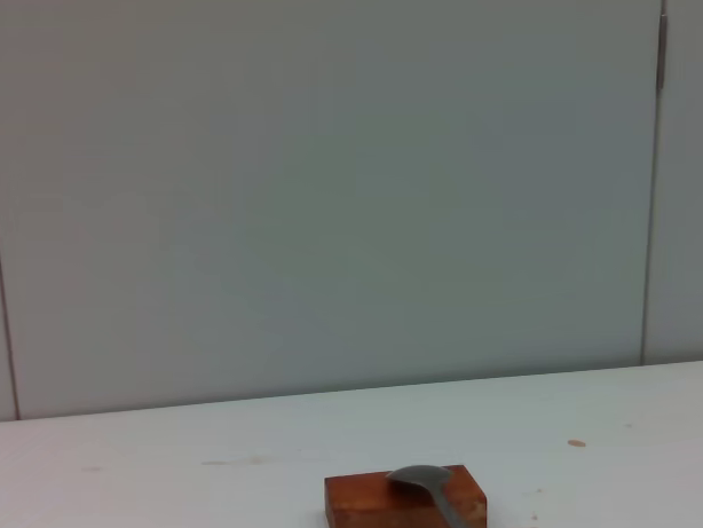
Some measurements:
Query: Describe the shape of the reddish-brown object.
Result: It is a rectangular block with straight edges.
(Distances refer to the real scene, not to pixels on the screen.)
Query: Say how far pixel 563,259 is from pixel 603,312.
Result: 4.9 cm
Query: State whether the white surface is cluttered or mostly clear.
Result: Mostly clear
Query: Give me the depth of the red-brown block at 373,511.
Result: 26.6 cm
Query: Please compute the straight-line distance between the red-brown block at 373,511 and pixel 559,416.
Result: 16.6 cm
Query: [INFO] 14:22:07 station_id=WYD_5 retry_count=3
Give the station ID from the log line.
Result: WYD_5
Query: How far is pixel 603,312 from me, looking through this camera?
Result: 46.5 cm
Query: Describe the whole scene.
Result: A reddish-brown block sits on a white surface near the bottom of the photo, with a grey metal spoon resting on it. The surface has a few small marks, and a plain grey panelled wall fills the background.
